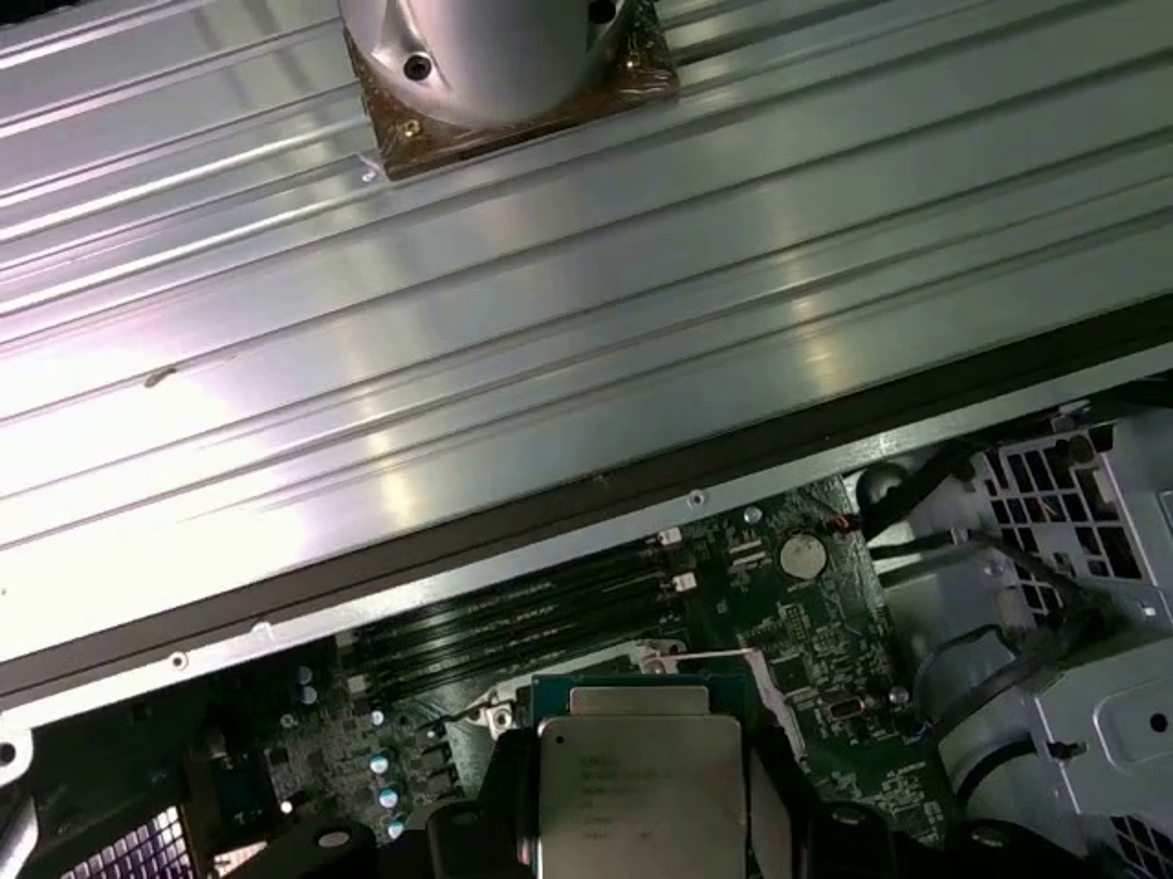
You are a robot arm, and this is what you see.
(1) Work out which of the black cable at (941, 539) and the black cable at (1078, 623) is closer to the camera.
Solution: the black cable at (1078, 623)
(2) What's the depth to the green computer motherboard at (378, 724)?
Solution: approx. 12.6 in
